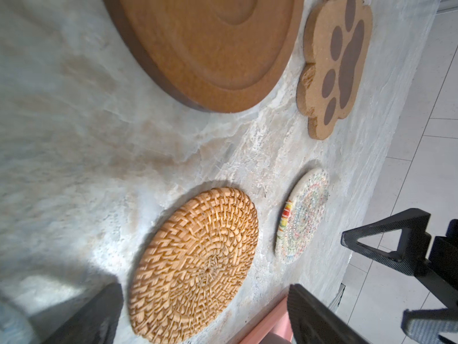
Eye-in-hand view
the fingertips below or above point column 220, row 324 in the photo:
Above.
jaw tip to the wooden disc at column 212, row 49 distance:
10.6 cm.
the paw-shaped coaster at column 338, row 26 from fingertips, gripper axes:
Right 10.6 cm, up 12.2 cm, forward 12.3 cm.
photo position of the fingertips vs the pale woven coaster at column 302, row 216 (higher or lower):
Lower.
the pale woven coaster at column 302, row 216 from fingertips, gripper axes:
Right 11.2 cm, down 4.4 cm, forward 11.8 cm.
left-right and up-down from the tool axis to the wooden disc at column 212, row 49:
Right 0.4 cm, up 9.9 cm.
